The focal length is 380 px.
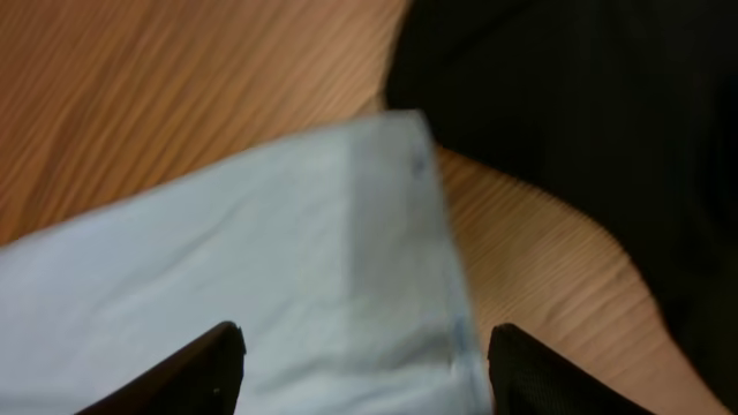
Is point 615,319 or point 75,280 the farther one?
point 75,280

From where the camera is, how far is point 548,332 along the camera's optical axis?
0.711 feet

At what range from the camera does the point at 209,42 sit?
0.651ft

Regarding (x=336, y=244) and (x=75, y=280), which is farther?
(x=75, y=280)

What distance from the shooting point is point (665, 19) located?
0.541 feet

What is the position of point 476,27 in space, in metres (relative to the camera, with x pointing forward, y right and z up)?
(0.179, 0.053, 0.086)

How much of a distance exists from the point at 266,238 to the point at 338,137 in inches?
2.90

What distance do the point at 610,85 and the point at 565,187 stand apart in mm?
52

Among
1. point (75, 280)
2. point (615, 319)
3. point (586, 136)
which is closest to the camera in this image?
point (586, 136)

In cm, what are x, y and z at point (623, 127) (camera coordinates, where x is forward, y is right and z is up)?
(17.9, 12.5, 3.8)

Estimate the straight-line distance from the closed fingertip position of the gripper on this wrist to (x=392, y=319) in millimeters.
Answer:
136

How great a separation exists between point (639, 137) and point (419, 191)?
0.109 meters

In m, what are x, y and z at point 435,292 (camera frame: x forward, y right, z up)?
(0.218, 0.041, -0.050)

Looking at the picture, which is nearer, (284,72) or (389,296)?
(284,72)

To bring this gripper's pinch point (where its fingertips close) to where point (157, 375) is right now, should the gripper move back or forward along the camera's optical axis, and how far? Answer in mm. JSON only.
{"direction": "back", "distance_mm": 30}

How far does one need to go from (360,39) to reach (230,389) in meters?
0.167

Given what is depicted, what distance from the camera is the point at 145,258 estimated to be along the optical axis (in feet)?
0.771

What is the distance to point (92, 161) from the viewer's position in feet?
0.731

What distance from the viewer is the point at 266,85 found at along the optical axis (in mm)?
201

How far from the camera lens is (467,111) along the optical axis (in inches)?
7.45

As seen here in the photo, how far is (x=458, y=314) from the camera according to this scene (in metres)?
0.220

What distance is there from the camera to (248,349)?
0.243m

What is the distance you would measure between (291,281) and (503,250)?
0.411 ft

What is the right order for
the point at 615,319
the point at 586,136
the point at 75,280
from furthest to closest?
the point at 75,280
the point at 615,319
the point at 586,136

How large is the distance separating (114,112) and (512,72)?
0.719 feet

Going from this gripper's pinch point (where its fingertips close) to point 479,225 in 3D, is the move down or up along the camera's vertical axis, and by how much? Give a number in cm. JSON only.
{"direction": "up", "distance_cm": 2.4}

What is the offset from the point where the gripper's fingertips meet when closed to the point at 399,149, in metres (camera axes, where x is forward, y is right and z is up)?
(0.106, 0.018, 0.065)
